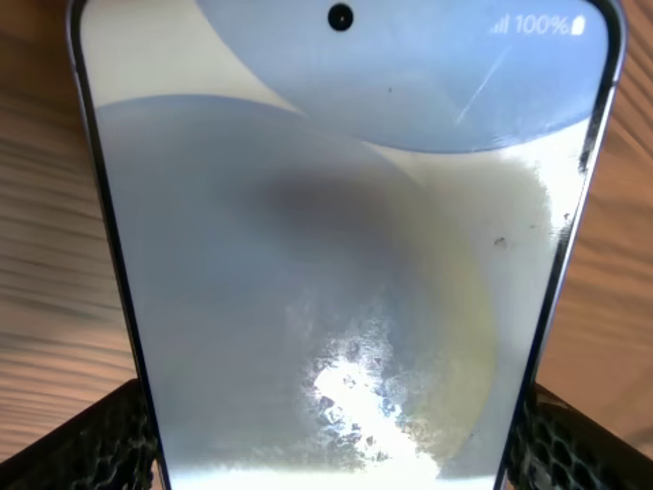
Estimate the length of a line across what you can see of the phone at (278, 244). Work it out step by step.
True size ≈ 7.5 cm
Opposite edges: (110, 244), (570, 244)
Size in pixels = 570 - 110 = 460 px
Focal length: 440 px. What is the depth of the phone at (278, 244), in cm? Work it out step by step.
Depth = focal length · true size / size in pixels = 440 · 7.5 / 460 = 7.2 cm
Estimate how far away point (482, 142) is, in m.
0.066
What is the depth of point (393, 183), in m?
0.068
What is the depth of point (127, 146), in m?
0.065
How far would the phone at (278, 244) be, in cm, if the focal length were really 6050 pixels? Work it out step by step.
Depth = focal length · true size / size in pixels = 6050 · 7.5 / 460 = 98.6 cm
